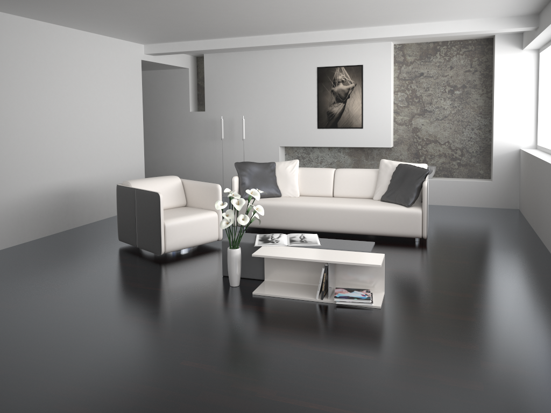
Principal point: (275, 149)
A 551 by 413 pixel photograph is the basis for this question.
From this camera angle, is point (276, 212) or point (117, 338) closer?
point (117, 338)

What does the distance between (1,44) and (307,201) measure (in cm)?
370

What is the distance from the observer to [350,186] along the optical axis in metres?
5.79

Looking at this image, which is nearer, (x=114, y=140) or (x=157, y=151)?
(x=114, y=140)

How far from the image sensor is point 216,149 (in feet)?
27.7

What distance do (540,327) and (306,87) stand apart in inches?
211

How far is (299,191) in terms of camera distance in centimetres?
596

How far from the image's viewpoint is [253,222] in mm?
5577

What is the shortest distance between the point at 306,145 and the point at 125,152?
9.40 feet

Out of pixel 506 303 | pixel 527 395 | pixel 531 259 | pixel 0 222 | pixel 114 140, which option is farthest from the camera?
pixel 114 140

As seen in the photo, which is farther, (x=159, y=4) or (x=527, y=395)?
(x=159, y=4)

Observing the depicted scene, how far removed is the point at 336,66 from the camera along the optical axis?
7592mm

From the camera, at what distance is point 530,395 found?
2.29 meters

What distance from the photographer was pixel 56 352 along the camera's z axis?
2.77 meters

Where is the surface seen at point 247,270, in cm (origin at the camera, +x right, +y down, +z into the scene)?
(-24, 102, 400)

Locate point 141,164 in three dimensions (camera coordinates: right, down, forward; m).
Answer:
(-2.05, 0.22, 7.26)

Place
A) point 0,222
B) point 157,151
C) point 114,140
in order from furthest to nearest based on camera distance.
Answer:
point 157,151 > point 114,140 > point 0,222

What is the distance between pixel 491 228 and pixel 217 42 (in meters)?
4.40

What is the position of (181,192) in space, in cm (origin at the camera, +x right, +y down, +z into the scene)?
(-107, 48, 535)

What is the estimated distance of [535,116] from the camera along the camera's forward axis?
6.66 metres

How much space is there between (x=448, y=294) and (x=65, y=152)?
4.61 metres

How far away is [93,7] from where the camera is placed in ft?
15.9

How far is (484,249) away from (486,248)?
2.8 inches
